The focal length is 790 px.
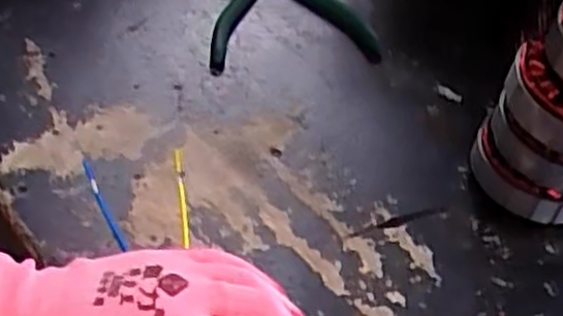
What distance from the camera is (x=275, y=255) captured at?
47.4 centimetres

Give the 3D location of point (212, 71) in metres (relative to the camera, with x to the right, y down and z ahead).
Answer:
(-0.051, -0.064, 0.583)

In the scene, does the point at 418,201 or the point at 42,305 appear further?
the point at 418,201

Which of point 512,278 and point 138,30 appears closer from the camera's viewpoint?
point 512,278

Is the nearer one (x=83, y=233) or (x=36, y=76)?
(x=83, y=233)

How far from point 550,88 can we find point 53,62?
0.34 m

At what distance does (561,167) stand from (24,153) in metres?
0.33

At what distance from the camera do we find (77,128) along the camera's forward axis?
1.720ft

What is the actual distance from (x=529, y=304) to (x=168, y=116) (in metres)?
0.27

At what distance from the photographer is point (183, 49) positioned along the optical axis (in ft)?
1.96

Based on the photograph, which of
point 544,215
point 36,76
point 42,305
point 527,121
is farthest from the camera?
point 36,76

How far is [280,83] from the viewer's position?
1.928ft

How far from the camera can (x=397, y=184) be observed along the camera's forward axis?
1.714 ft

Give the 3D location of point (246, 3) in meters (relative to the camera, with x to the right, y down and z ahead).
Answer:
(-0.029, -0.125, 0.637)

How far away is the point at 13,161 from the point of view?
0.50 metres

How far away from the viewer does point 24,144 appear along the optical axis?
0.51m

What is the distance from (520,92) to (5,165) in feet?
1.03

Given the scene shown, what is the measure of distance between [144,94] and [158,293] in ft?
0.78

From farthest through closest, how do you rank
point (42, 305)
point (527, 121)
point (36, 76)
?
1. point (36, 76)
2. point (527, 121)
3. point (42, 305)

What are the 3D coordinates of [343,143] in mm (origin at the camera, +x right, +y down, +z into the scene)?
(43, -10, 543)

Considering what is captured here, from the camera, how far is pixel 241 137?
0.54 m

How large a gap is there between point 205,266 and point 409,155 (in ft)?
0.70

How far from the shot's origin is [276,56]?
610 millimetres
